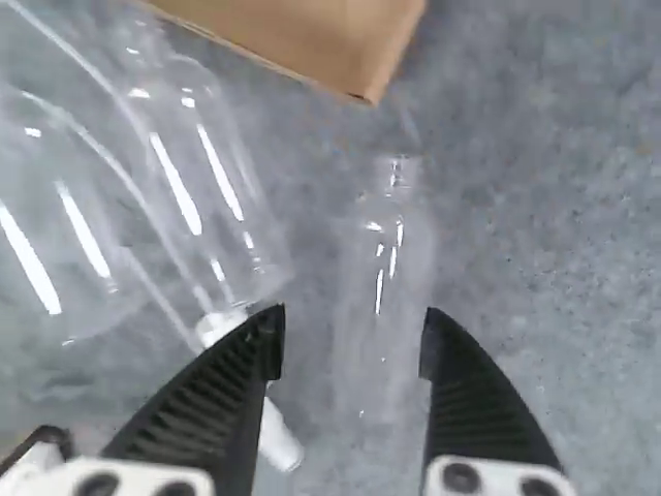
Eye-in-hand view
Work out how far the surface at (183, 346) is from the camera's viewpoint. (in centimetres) about 23.0 cm
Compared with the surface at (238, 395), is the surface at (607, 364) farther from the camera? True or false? true
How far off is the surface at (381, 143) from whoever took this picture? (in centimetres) about 20.6 cm
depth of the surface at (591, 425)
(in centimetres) about 25.9 cm
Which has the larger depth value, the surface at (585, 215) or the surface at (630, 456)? the surface at (630, 456)
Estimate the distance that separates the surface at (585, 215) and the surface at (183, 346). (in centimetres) about 20.4 cm
